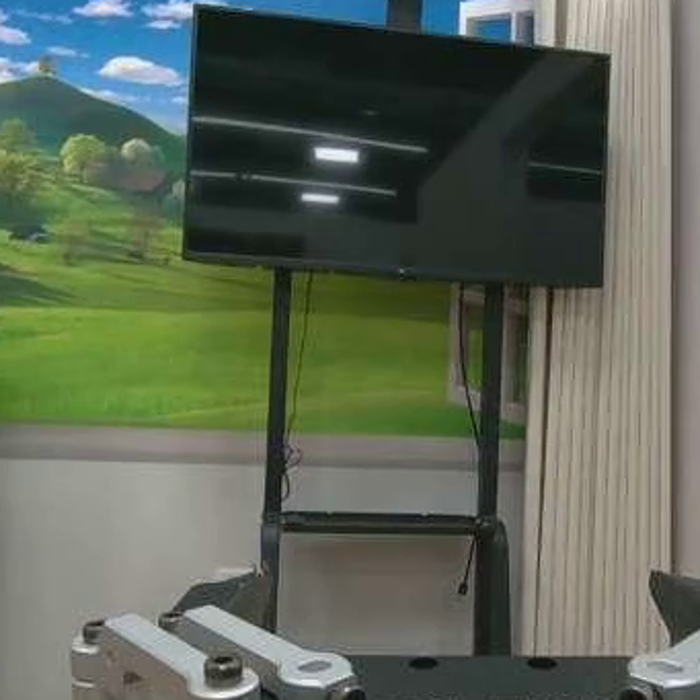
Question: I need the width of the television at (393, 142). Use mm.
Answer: From the image, the width of the television at (393, 142) is estimated at 546 mm.

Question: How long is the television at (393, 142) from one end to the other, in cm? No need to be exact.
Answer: The estimated length of the television at (393, 142) is 94 cm.

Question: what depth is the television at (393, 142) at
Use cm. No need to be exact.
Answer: The distance between the lens and the television at (393, 142) is 179 cm.

